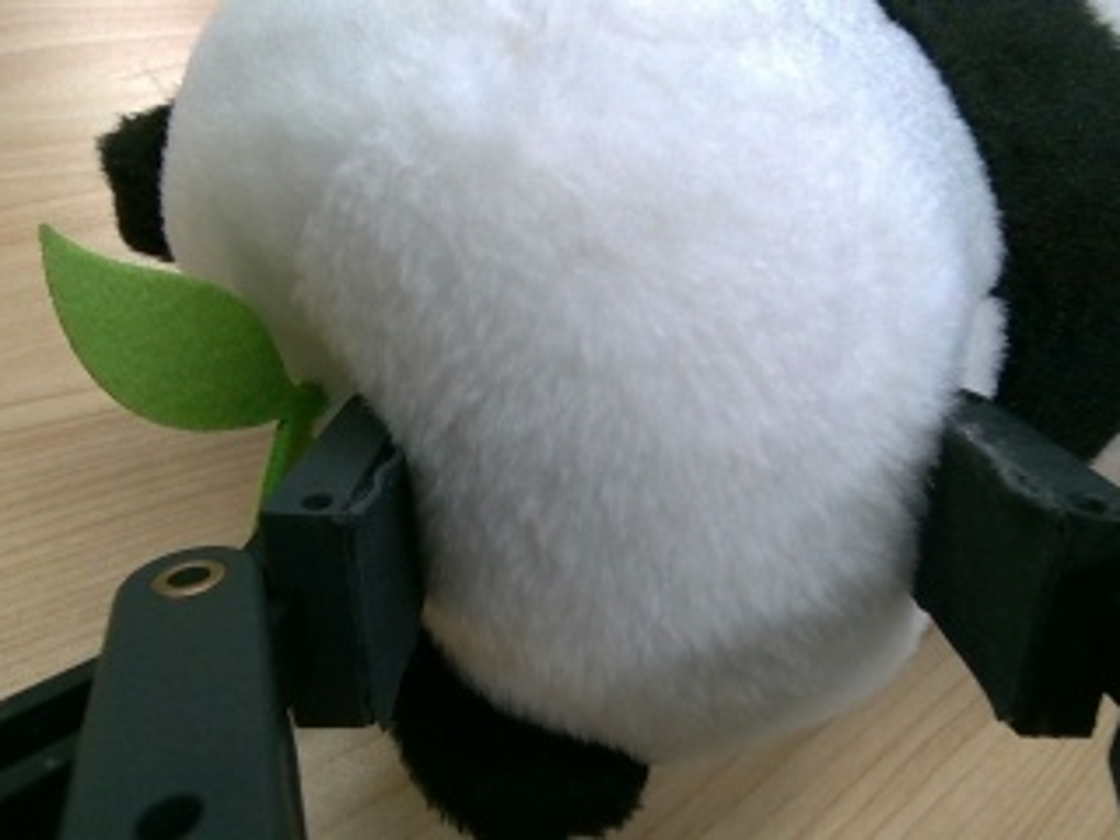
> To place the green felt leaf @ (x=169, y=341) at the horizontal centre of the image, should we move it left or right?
right
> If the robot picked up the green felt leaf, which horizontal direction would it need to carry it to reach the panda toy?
right
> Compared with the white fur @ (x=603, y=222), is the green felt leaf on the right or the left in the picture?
left
